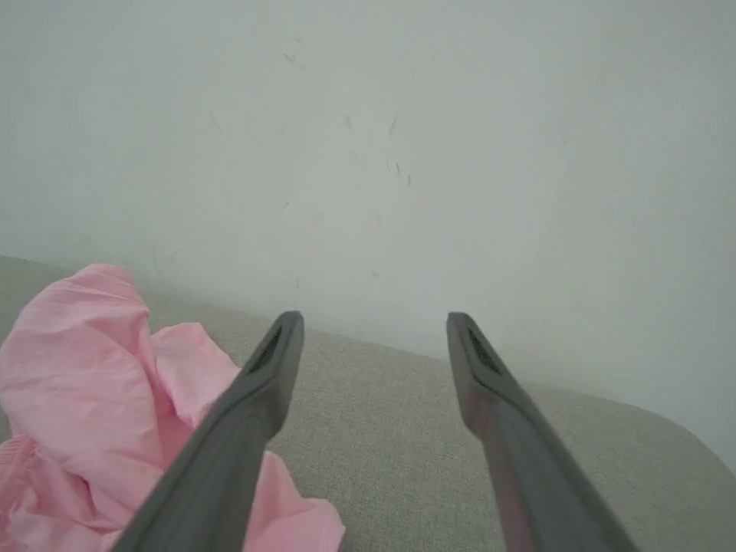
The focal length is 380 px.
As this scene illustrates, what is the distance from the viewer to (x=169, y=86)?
57.4 cm

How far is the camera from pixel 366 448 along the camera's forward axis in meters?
0.290

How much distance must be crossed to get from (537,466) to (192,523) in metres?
0.057

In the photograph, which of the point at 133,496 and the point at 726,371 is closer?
the point at 133,496

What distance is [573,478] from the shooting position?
0.194ft

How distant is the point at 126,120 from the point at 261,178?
236 mm

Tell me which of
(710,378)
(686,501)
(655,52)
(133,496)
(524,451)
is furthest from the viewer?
(710,378)

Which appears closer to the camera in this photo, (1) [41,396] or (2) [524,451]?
(2) [524,451]

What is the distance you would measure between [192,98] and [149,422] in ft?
1.622

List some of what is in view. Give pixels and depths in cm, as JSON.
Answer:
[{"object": "garment", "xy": [89, 399], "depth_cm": 24.2}]

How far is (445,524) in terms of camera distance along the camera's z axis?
0.237 meters

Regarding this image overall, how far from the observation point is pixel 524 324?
548mm

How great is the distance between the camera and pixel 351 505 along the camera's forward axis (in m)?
0.242

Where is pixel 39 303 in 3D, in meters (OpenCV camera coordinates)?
(-0.245, 0.021, 0.281)

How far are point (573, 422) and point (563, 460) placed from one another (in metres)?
0.369

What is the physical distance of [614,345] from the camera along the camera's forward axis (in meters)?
0.525

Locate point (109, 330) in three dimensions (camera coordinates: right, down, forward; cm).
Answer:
(-20.0, 4.2, 29.2)

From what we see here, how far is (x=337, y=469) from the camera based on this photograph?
0.268 meters
